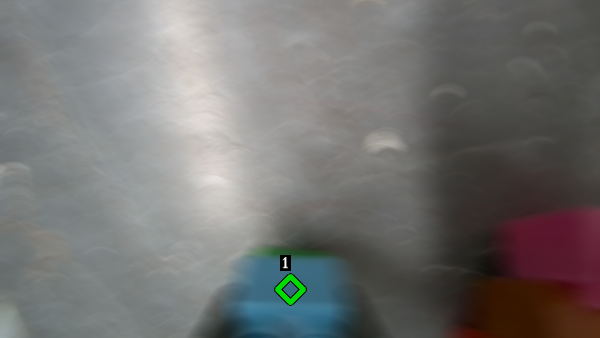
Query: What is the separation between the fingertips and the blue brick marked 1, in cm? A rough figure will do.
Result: The blue brick marked 1 is 2 cm away.
